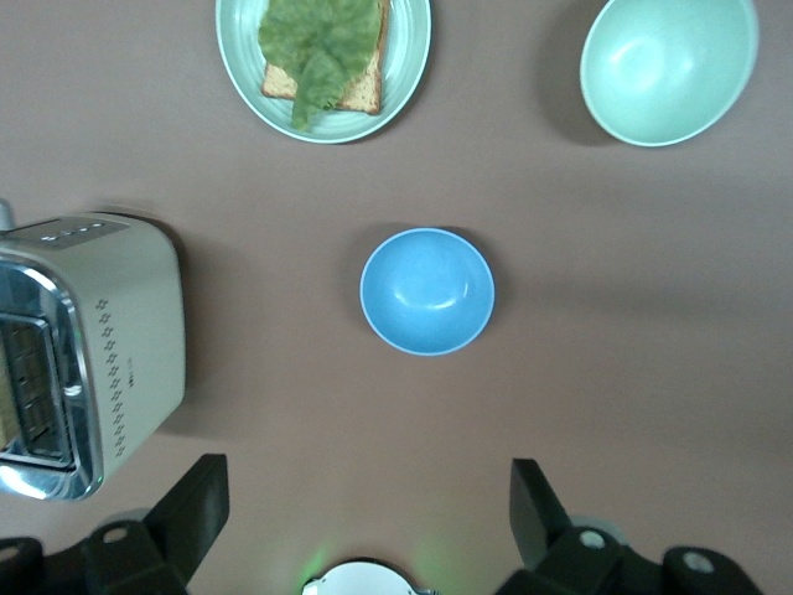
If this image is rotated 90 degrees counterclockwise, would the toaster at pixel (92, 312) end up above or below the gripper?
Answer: Below
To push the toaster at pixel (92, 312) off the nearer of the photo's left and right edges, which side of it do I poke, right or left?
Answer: Right
